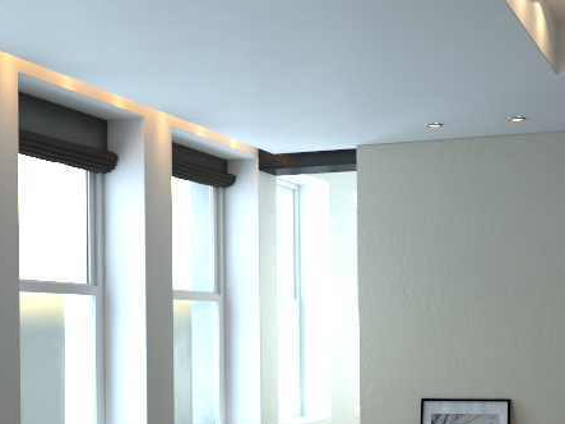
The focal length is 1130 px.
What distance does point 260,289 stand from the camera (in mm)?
9617

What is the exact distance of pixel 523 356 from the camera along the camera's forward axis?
8.42 meters

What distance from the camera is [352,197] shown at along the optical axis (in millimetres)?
12530

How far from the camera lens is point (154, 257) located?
7928 mm

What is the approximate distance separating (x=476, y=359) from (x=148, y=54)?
12.4 feet

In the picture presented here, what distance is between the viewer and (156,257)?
795cm

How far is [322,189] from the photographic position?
11374 mm

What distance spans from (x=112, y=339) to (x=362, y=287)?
214cm

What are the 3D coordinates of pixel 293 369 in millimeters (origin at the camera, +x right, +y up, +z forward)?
(113, -1559, 11125)

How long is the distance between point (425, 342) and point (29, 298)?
3.16m

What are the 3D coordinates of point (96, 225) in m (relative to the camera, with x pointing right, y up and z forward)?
(-1.28, -0.10, 7.92)

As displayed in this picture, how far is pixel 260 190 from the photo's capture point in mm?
9731

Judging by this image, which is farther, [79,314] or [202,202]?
[202,202]

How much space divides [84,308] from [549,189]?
3.53 m

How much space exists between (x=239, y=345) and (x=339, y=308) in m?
2.09

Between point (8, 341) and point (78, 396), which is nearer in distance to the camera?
point (8, 341)

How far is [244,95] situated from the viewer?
7.19 meters

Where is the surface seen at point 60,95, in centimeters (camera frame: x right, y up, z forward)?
(-137, 71, 718)

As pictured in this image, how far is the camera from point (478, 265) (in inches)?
339

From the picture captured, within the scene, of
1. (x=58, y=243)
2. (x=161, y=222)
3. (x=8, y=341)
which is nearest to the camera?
(x=8, y=341)

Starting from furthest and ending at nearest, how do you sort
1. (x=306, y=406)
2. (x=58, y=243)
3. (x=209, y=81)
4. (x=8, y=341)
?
(x=306, y=406), (x=58, y=243), (x=209, y=81), (x=8, y=341)

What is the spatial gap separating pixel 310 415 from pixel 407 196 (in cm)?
323

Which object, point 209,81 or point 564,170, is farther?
point 564,170
